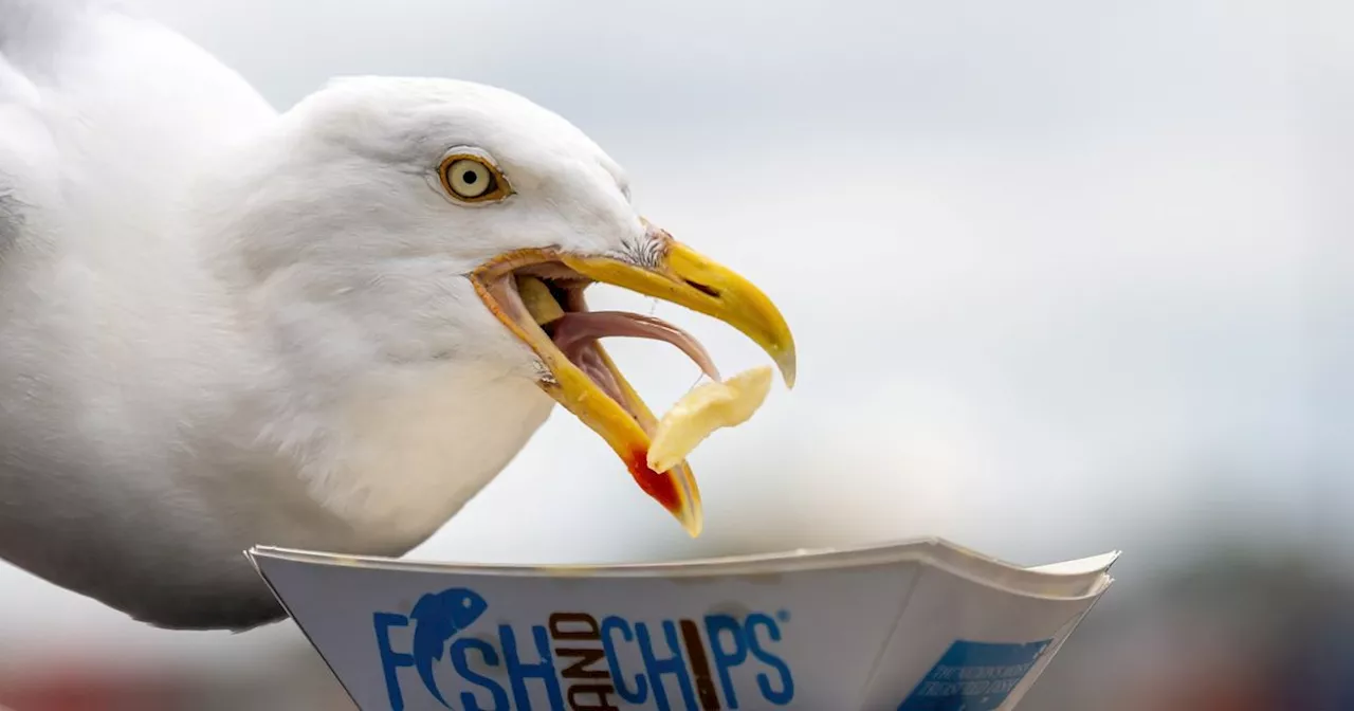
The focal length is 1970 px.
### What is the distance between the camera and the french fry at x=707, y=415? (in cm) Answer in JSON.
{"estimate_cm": 48.6}

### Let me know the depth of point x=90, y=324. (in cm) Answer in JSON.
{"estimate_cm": 51.9}

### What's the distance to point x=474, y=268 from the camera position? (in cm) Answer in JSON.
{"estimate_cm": 51.5}

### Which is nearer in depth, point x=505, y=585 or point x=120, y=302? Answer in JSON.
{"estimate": "point x=505, y=585"}

